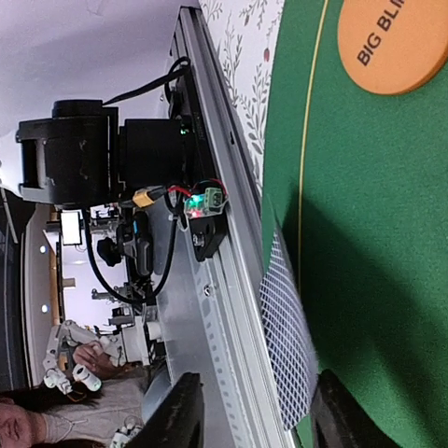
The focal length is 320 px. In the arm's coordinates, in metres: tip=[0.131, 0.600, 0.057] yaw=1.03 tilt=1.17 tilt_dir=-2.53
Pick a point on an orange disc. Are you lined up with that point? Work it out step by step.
Orange disc: at (395, 42)
Spot straight below the gripper: (300, 373)
Gap right in the image ≈ 0.025 m
Gap up in the image ≈ 0.107 m
Image right, in the arm's axes = (cos(yaw), sin(yaw)) = (cos(1.03), sin(1.03)) = (0.515, 0.857)
Image up, in the arm's axes = (-sin(yaw), cos(yaw)) = (-0.857, 0.515)
Move = gap right · image right + gap up · image up = 0.025 · (0.515, 0.857) + 0.107 · (-0.857, 0.515) = (-0.079, 0.077) m
Goal = tip + move = (0.131, 0.600) + (-0.079, 0.077) = (0.052, 0.677) m
Length of the move = √((-0.079)² + 0.077²) = 0.110 m
Lined up (within 0.02 m)? 0.110 ≥ 0.02, so no
